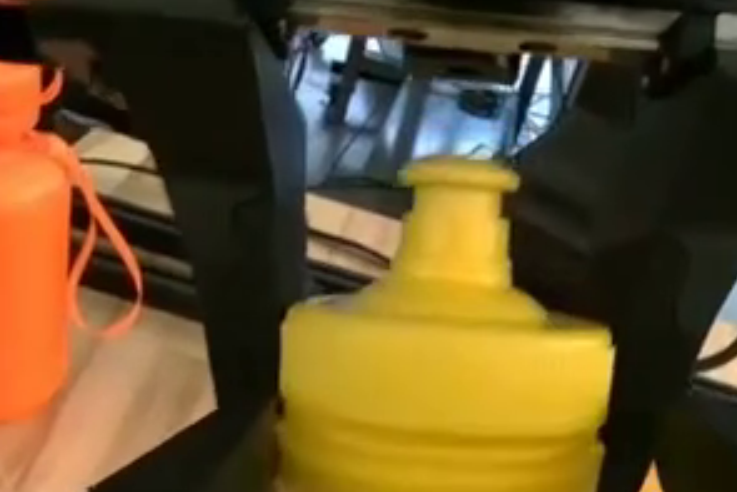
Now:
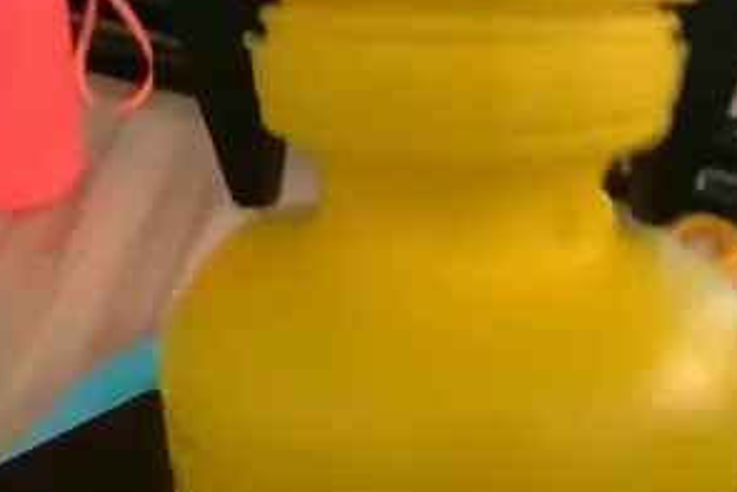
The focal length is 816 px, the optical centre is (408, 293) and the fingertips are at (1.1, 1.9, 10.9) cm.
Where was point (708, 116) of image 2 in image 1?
[622, 490]
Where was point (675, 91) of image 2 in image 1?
[595, 483]
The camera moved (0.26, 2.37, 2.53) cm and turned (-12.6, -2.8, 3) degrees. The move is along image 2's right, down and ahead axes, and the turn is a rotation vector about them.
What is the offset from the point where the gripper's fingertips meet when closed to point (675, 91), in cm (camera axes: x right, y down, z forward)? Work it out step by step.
In image 1: (595, 483)
Lens distortion: small
Corrected for the turn = (595, 483) rotated by (12.6, 2.8, -3) degrees = (637, 291)
Shift in y = 291 − 91 = 200 px
Pixels from centre = 291 − 293 = -2 px
Depth = (focal length × move down − pixels from centre × move ahead) ÷ shift = (816 × 2.37 − (-2) × 2.53) ÷ 200 = (1933.92 − (-5.06)) ÷ 200 = 1938.98 ÷ 200 = 9.7 cm
Right of the camera = (x − centre x) × depth ÷ focal length = (675 − 408) × 9.7 ÷ 816 = 3.2 cm
Down from the camera = (y − centre y) × depth ÷ focal length = (91 − 293) × 9.7 ÷ 816 = -2.4 cm
From the fingertips = (right, down, depth) − fingertips = (3.2, -2.4, 9.7) − (1.1, 1.9, 10.9) = (2.1, -4.3, -1.2) cm
Between the fingers? no
